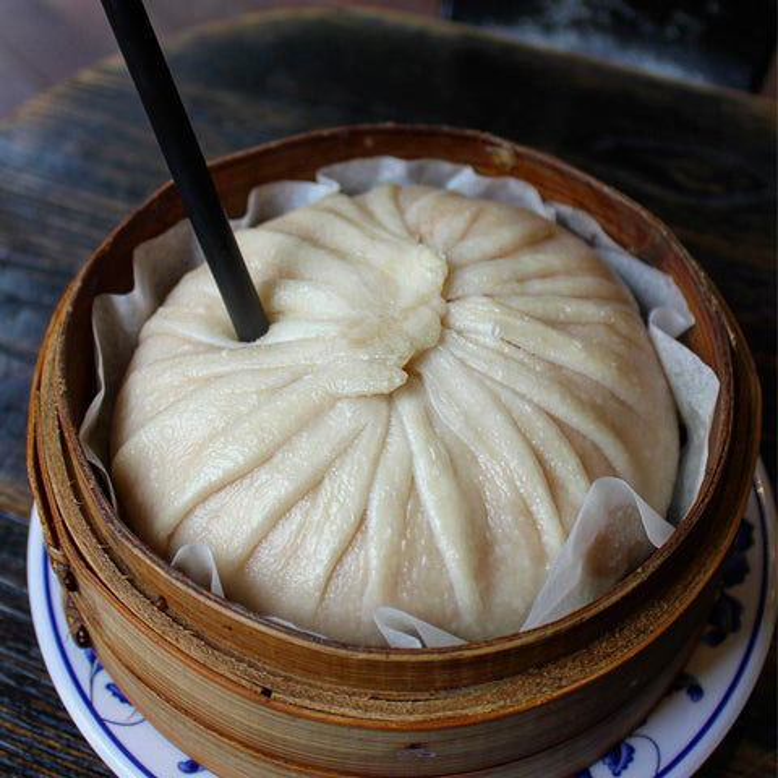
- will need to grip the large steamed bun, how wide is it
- Around 126 millimeters across.
